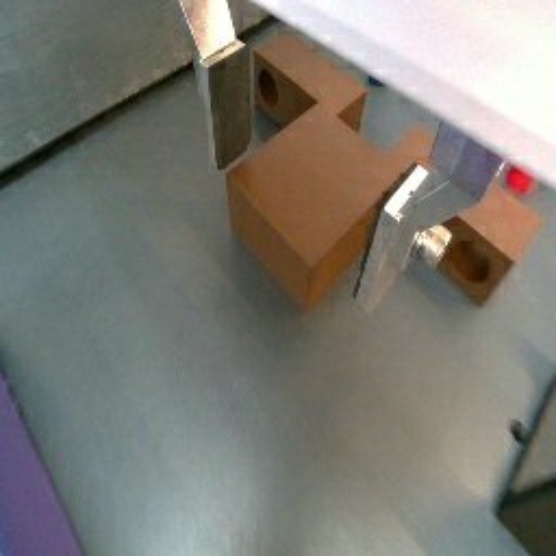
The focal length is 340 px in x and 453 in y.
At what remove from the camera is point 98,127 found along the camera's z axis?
235 millimetres

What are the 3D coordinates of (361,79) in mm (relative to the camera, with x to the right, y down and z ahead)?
(71, -119, 267)

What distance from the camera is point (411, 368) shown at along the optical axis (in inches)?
6.30

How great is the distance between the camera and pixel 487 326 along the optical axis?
17.0cm

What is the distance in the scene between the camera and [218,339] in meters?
0.165

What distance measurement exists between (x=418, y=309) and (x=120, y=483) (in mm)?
150

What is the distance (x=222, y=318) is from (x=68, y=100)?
156 millimetres

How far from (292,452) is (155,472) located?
56 millimetres

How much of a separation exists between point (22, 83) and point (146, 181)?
3.37 inches

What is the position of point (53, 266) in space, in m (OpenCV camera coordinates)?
(-0.118, -0.006, 0.182)

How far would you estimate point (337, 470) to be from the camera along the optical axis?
0.140 m

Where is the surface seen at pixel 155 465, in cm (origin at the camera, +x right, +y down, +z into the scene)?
(-4.8, 5.7, 13.9)

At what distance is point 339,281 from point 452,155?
91mm

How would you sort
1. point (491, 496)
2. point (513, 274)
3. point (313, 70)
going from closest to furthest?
point (491, 496)
point (513, 274)
point (313, 70)

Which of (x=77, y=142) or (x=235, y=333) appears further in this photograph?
(x=77, y=142)

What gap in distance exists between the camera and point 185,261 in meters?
0.185

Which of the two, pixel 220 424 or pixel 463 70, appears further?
pixel 220 424

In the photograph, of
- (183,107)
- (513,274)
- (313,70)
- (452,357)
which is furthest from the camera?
(183,107)

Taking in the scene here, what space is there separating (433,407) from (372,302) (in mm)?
50

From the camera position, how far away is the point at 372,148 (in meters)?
0.182

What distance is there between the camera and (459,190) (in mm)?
96

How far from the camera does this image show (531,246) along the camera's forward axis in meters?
0.194

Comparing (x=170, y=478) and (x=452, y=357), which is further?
(x=452, y=357)
